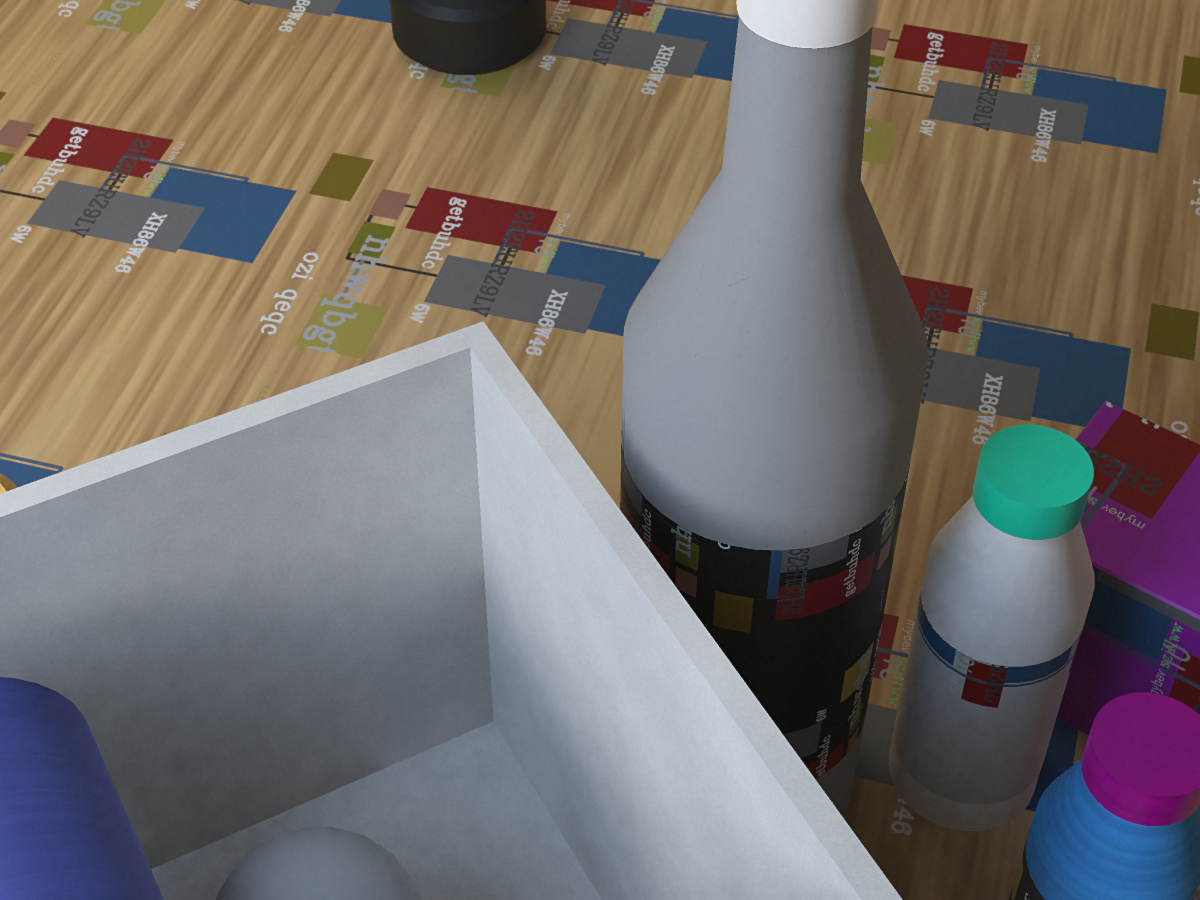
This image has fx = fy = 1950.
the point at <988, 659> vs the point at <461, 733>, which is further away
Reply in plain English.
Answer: The point at <461, 733> lies farther out.
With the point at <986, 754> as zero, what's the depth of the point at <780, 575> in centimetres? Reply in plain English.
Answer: Roughly -8.1 cm.
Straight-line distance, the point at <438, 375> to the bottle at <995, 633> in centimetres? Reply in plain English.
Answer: Straight line: 16.8 cm.
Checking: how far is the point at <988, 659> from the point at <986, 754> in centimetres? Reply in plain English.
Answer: About 4.5 cm apart.
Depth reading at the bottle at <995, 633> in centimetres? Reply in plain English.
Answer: Looks like 53.5 cm.
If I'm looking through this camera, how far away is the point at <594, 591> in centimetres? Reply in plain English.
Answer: Roughly 48.5 cm from the viewpoint.
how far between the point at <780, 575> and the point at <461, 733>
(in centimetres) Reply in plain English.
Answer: Approximately 17.0 cm.
